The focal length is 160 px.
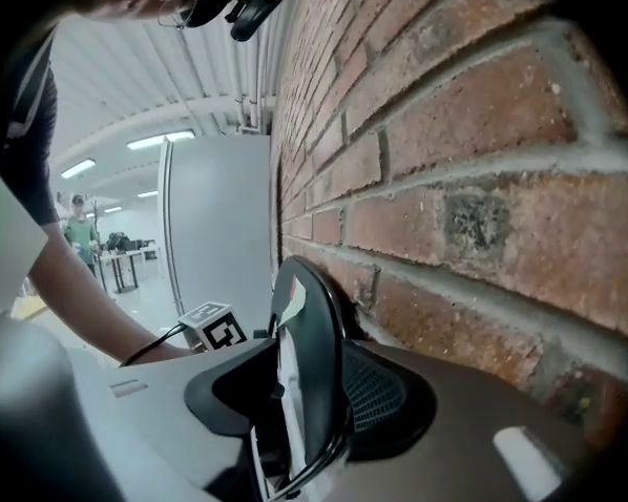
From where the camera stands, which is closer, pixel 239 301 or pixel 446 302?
pixel 446 302

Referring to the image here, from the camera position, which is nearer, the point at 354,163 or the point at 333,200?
the point at 354,163

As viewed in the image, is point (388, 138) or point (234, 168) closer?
point (388, 138)

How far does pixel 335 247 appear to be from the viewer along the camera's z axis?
0.659 ft

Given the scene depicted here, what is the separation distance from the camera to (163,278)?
2481mm

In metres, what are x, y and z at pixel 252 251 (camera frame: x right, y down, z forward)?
(-0.294, 0.001, 0.727)

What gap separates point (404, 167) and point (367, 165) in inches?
1.78

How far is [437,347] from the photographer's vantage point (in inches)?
2.65

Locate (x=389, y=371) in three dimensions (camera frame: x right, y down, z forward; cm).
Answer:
(3.2, 5.0, 5.3)

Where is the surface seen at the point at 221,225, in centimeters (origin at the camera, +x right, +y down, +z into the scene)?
(-42.9, -12.3, 66.5)

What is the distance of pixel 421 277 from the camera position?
0.083m

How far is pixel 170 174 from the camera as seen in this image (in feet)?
1.806

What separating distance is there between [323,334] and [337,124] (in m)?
0.242

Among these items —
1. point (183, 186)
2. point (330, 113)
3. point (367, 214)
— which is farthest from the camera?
point (183, 186)

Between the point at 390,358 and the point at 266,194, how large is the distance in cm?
77.1

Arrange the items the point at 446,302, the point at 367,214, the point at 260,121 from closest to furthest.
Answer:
the point at 446,302, the point at 367,214, the point at 260,121

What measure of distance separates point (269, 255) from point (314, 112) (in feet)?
2.049

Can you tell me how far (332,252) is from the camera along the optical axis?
21.1 cm

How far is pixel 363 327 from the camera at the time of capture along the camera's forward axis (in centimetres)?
13.8

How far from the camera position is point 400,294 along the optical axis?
0.099 m

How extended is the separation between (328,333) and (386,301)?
0.204ft

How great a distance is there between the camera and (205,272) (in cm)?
66.3

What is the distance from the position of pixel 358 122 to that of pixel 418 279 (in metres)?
0.151
